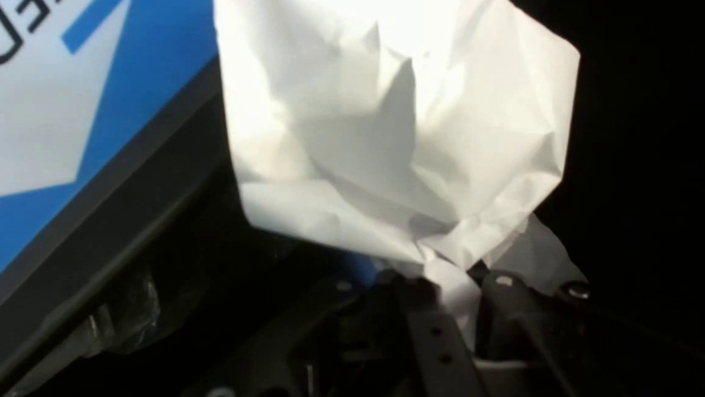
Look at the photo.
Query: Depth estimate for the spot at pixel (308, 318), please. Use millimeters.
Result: Roughly 107 mm from the viewpoint.
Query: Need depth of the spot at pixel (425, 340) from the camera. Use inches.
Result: Its depth is about 3.5 in.
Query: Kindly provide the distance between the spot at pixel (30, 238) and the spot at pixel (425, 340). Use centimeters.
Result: Roughly 12.1 cm in a straight line.
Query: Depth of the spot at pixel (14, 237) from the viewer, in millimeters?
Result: I'd estimate 136 mm.
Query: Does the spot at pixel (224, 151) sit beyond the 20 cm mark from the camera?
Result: No.
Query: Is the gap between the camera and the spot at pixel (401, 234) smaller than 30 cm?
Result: Yes.
